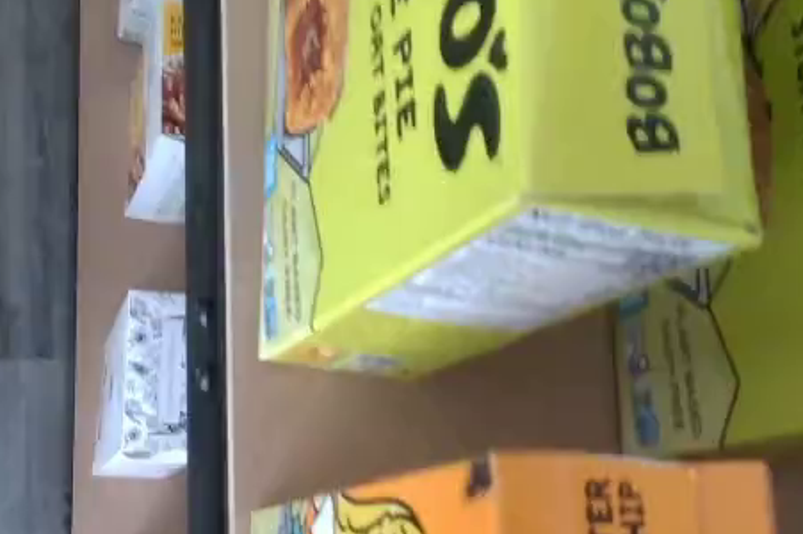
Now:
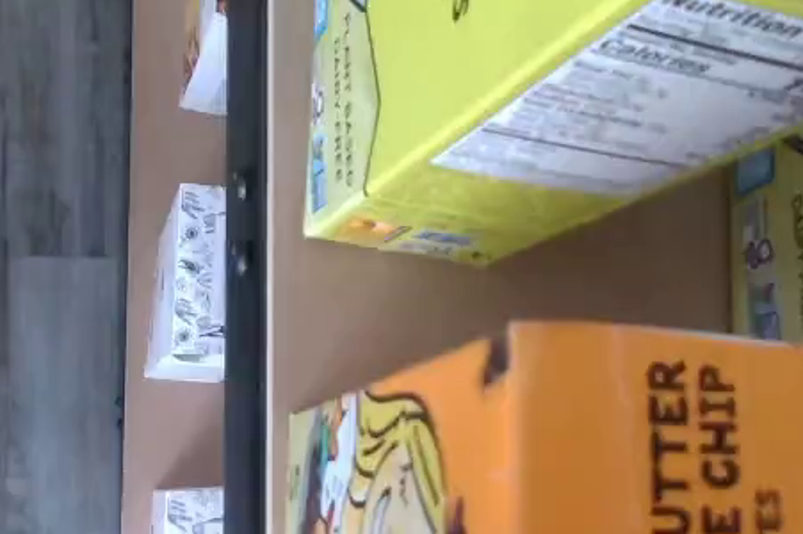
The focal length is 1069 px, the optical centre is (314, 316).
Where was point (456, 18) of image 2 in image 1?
[381, 203]
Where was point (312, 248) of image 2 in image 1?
[266, 369]
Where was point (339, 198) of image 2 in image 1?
[289, 330]
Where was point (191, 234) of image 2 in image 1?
[140, 338]
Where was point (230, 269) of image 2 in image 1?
[193, 386]
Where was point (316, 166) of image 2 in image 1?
[268, 302]
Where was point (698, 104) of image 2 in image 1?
[562, 273]
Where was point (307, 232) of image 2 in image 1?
[261, 356]
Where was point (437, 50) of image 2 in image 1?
[367, 224]
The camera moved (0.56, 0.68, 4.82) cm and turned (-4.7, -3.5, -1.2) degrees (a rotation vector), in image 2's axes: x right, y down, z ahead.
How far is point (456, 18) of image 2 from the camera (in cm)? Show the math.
Same point in image 1: (381, 203)
Lens distortion: small
Corrected for the turn = (381, 203) rotated by (4.7, 3.5, 1.2) degrees = (451, 115)
Shift in y = 115 − 18 = 97 px
Pixels from centre = 115 − 316 = -201 px
Depth = (focal length × move down − pixels from centre × move ahead) / shift = (1069 × 0.68 − (-201) × 4.82) / 97 = (726.92 − (-968.82)) / 97 = 1695.74 / 97 = 17.5 cm
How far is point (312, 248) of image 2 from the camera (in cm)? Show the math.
Same point in image 1: (266, 369)
Lens distortion: small
Corrected for the turn = (266, 369) rotated by (4.7, 3.5, 1.2) degrees = (331, 281)
Shift in y = 281 − 248 = 33 px
Pixels from centre = 281 − 316 = -35 px
Depth = (focal length × move down − pixels from centre × move ahead) / shift = (1069 × 0.68 − (-35) × 4.82) / 33 = (726.92 − (-168.7)) / 33 = 895.62 / 33 = 27.1 cm
